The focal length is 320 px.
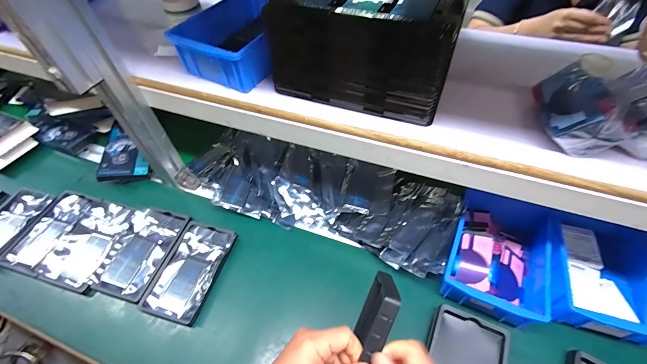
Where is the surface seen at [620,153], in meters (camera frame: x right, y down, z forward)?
(0.344, -0.033, 0.361)

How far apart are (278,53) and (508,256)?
453 mm

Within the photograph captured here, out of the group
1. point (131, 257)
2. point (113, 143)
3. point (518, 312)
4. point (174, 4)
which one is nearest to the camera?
point (518, 312)

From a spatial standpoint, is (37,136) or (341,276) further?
(37,136)

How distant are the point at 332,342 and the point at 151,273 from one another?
363 mm

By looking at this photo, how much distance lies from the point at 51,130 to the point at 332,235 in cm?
69.5

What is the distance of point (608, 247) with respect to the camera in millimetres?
512

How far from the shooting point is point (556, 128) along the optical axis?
1.124ft

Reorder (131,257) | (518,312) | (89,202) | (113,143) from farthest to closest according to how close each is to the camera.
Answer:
(113,143)
(89,202)
(131,257)
(518,312)

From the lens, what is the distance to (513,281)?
18.80 inches

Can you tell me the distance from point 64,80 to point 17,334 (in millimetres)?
1121

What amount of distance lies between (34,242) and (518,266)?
833 millimetres

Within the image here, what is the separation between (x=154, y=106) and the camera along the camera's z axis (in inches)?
20.78

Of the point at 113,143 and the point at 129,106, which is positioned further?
the point at 113,143

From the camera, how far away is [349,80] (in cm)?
39.1

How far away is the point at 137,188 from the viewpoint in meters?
0.653

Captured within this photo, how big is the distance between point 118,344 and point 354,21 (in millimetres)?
545

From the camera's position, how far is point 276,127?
49.2cm

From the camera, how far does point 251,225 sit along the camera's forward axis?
573mm

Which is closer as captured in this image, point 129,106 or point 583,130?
point 583,130

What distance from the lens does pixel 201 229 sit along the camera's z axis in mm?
573

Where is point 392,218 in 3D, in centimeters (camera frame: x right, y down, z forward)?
(11.6, 6.1, 53.4)

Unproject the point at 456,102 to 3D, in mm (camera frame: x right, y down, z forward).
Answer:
(181, -108, 427)
